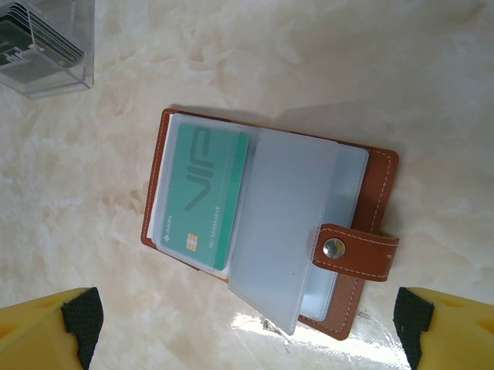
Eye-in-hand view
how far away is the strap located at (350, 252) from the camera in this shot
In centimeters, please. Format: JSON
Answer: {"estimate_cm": 13.8}
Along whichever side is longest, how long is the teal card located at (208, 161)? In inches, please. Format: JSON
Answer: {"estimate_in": 3.4}
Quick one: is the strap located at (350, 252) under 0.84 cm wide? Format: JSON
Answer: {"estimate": false}
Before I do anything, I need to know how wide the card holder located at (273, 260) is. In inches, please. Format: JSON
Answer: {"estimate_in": 4.0}
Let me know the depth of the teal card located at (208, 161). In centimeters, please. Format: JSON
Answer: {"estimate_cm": 19.1}
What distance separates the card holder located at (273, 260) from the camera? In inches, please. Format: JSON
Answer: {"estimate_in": 6.6}
